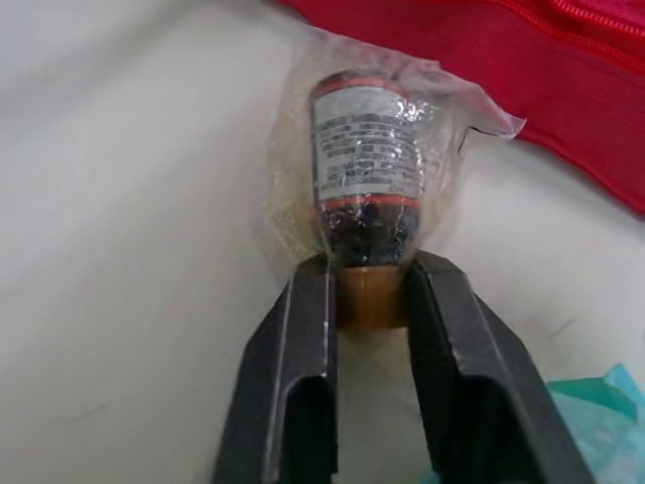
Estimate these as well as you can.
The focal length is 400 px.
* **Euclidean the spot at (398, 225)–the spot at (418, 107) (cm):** 3.8
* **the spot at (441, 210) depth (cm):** 11.1
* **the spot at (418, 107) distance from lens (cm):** 10.5
